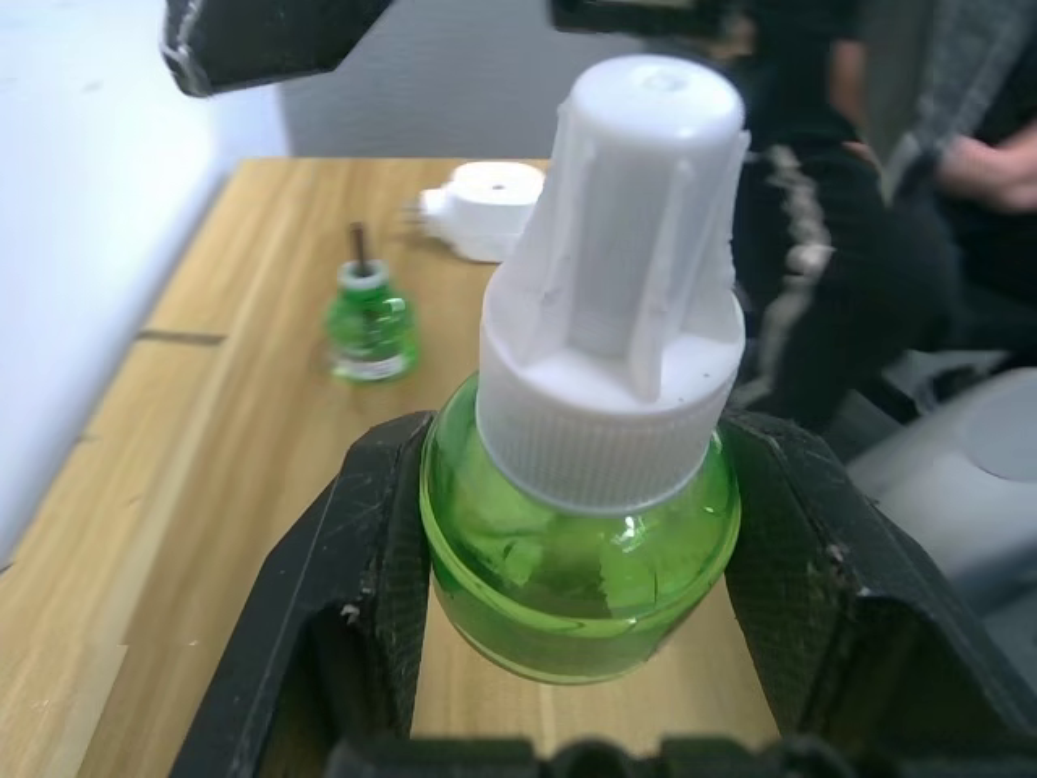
Q: Hey, how wide's the green liquid bottle? Report lengths in mm.
A: 25 mm wide.
Q: Checking: how far is the white mosquito repellent heater from the green liquid bottle? Report lengths in mm.
A: Looks like 327 mm.
Q: Which object has the greater depth, the ribbed white cap or the white mosquito repellent heater?
A: It would be the white mosquito repellent heater.
